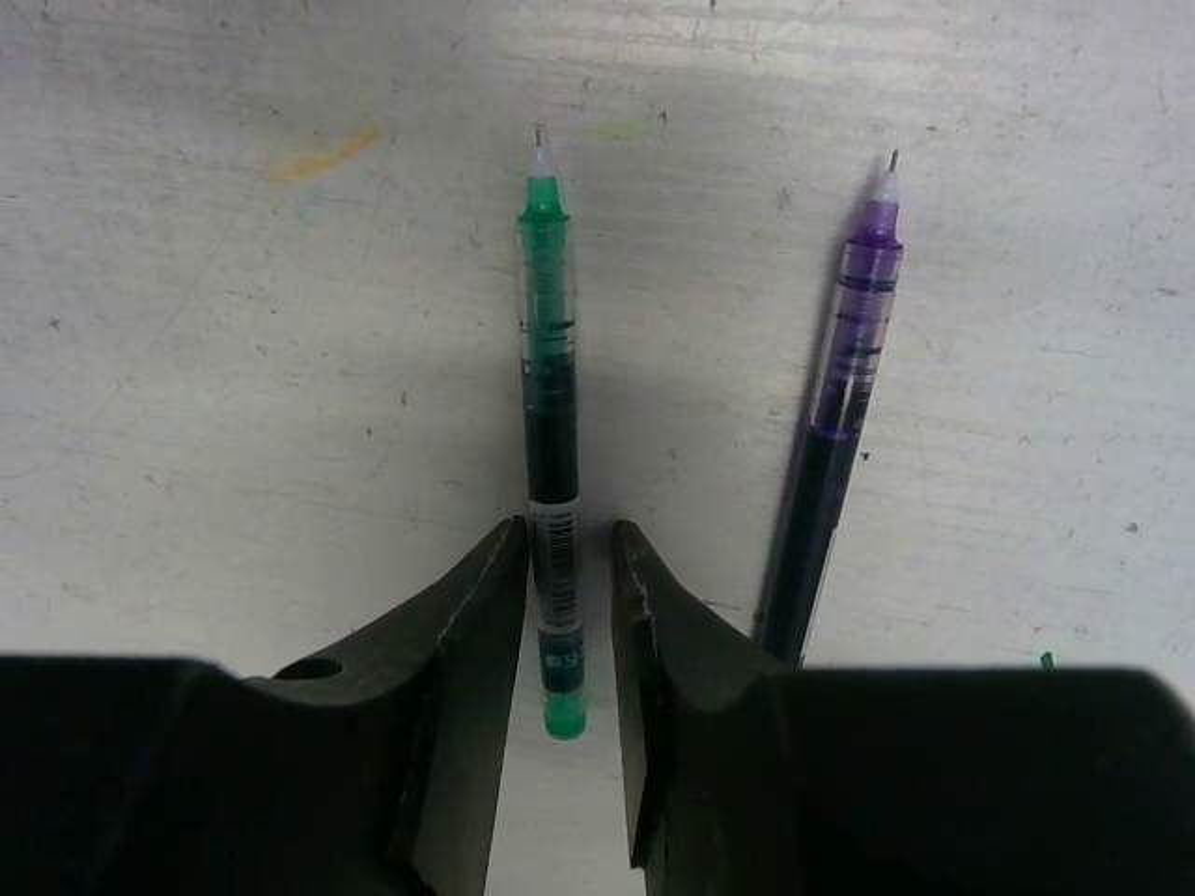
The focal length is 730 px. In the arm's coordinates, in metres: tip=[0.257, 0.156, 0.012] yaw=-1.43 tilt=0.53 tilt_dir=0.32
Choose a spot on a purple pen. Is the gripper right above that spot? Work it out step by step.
Purple pen: at (865, 290)
Going straight down, the gripper lands at: (567, 540)
Gap right in the image ~ 0.051 m
Gap up in the image ~ 0.052 m
Image right, in the arm's axes = (cos(yaw), sin(yaw)) = (cos(-1.43), sin(-1.43)) = (0.140, -0.990)
Image up, in the arm's axes = (-sin(yaw), cos(yaw)) = (0.990, 0.140)
Move = gap right * image right + gap up * image up = 0.051 * (0.140, -0.990) + 0.052 * (0.990, 0.140) = (0.059, -0.043) m
Goal = tip + move = (0.257, 0.156) + (0.059, -0.043) = (0.316, 0.113) m
Length of the move = sqrt(0.059**2 + (-0.043)**2) = 0.073 m
Lined up (within 0.02 m)? 0.073 >= 0.02, so no
